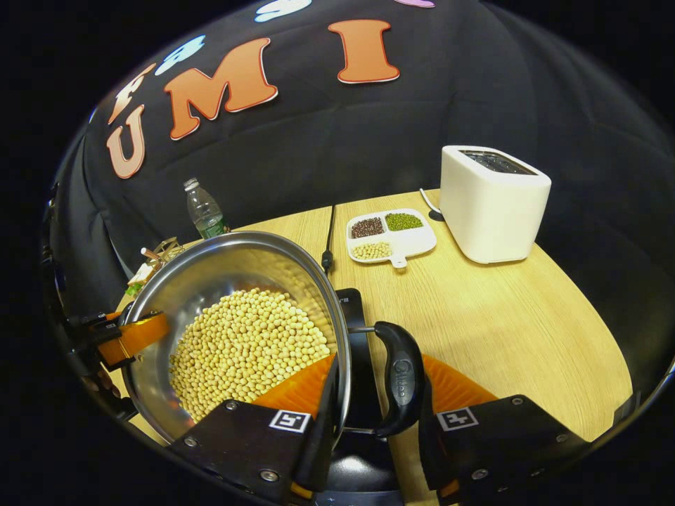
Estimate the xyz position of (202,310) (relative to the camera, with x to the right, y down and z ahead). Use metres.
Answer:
(-0.164, 0.074, 0.226)

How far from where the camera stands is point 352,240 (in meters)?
0.400

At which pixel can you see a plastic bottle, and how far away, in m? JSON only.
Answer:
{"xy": [204, 209], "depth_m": 0.381}

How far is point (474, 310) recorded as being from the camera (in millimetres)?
223

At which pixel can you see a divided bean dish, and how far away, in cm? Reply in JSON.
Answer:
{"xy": [390, 235], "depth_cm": 37.9}

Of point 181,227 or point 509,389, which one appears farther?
point 181,227

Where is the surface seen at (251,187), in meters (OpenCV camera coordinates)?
(-0.256, -0.214, 0.602)

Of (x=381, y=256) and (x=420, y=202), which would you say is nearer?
(x=381, y=256)

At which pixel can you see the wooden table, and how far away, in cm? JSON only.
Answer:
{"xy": [517, 316], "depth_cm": 19.3}

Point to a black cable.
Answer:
[329, 232]

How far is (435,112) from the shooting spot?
0.427 meters

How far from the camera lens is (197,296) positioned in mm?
228

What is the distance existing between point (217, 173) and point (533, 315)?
2.564 feet

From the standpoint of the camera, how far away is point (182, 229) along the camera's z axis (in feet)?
2.255

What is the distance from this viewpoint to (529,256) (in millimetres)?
260

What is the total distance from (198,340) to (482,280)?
0.362m

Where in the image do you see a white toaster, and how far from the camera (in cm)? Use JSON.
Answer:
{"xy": [492, 204], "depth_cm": 21.2}

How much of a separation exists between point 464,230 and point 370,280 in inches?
6.25

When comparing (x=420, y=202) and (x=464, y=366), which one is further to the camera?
(x=420, y=202)

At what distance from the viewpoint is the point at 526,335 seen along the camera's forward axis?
6.65 inches

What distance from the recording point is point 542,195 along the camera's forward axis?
179mm

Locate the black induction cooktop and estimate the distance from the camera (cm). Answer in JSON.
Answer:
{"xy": [355, 316], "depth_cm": 21.9}

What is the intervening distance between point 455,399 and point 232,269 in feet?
0.773
